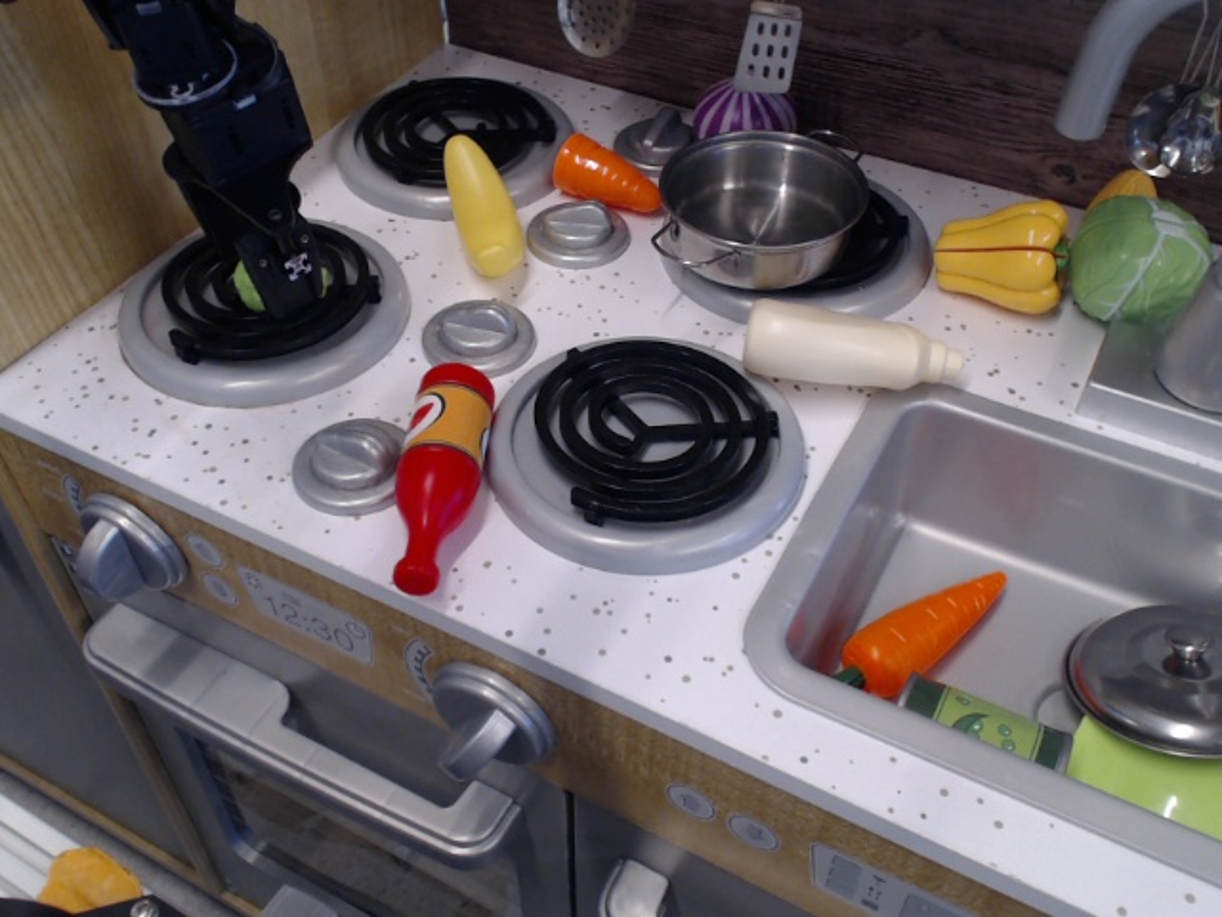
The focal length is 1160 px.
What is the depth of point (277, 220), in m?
0.456
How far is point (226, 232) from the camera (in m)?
0.537
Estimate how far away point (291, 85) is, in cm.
46.2
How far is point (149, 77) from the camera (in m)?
0.432
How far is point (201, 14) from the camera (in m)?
0.424
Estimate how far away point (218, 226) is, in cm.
53.2
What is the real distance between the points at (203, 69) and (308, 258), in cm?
8.6
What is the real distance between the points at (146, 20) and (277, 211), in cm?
8.1
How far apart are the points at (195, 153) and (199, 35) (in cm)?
5.2
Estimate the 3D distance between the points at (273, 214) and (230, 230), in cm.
9.1
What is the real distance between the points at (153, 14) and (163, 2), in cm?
0.6
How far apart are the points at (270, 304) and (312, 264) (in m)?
0.025
